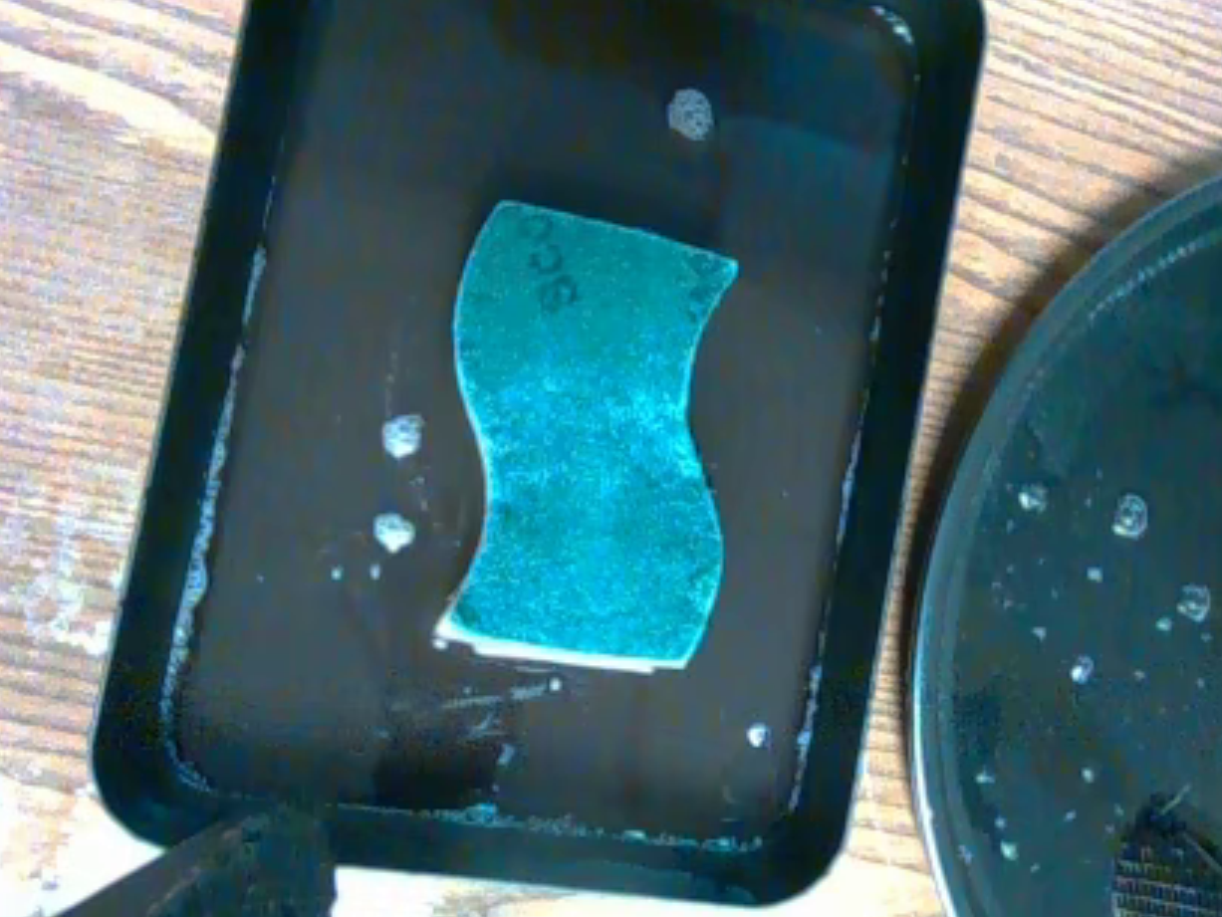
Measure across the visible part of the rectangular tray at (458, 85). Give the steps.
Actual size: about 19.3 cm
Edges: (181, 337), (905, 462)
Apparent size = sqrt((905 - 181)^2 + (462 - 337)^2) = 735 px
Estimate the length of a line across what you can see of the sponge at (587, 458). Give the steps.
Actual size: about 12.8 cm
Edges: (576, 664), (600, 223)
Apparent size = sqrt((600 - 576)^2 + (664 - 223)^2) = 442 px
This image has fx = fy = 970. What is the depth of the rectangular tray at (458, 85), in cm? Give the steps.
Distance from the camera = focal length * actual size / apparent size = 970 * 19.3 / 735 = 25.5 cm
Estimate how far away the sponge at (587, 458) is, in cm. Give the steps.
Distance from the camera = focal length * actual size / apparent size = 970 * 12.8 / 442 = 28.1 cm
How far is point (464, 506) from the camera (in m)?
0.273
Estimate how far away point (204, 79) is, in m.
0.265
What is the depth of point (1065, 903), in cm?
31.7
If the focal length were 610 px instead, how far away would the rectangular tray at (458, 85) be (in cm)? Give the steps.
Distance from the camera = focal length * actual size / apparent size = 610 * 19.3 / 735 = 16.0 cm
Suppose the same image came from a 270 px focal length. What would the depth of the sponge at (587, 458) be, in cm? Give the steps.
Distance from the camera = focal length * actual size / apparent size = 270 * 12.8 / 442 = 7.8 cm
